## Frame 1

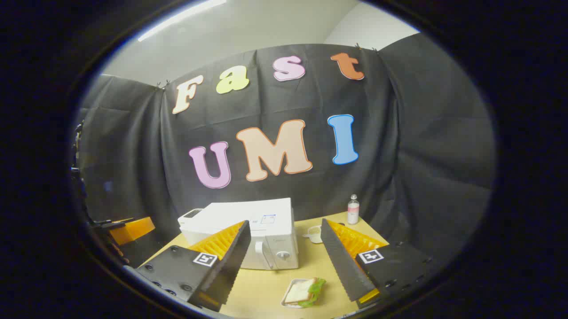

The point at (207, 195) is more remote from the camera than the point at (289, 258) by 43.6 centimetres.
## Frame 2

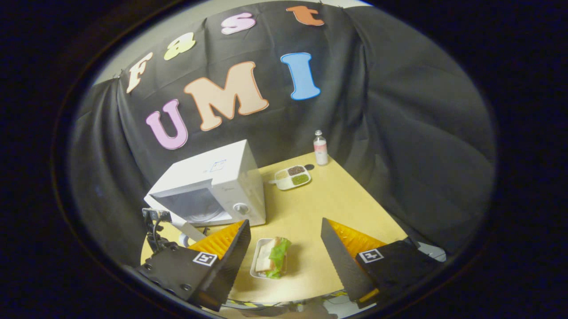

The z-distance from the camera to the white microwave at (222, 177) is 35.3 centimetres.
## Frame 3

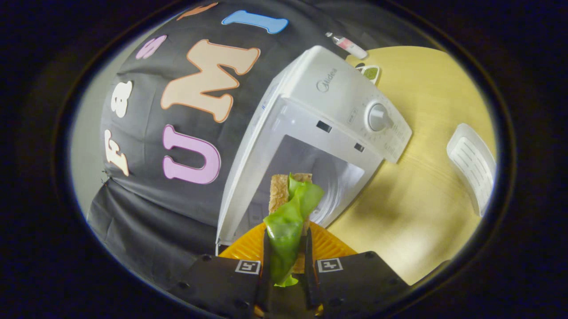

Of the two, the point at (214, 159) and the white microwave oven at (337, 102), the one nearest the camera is the white microwave oven at (337, 102).
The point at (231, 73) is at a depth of 38.7 centimetres.
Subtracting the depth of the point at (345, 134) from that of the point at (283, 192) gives -4.3 centimetres.
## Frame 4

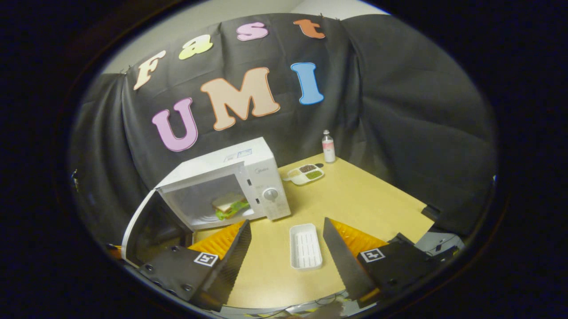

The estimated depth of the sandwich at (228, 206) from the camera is 44.3 centimetres.
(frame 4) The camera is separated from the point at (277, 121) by 72.8 centimetres.
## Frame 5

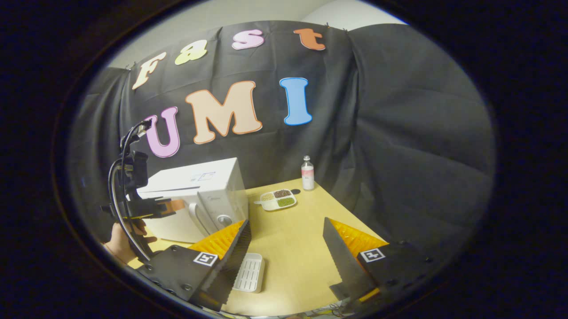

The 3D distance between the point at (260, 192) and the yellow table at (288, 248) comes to 42.0 centimetres.
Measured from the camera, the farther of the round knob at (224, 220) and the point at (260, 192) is the point at (260, 192).
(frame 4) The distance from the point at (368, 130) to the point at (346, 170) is 47.8 centimetres.
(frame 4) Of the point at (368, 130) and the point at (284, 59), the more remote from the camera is the point at (368, 130).
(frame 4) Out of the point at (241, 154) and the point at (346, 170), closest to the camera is the point at (241, 154).
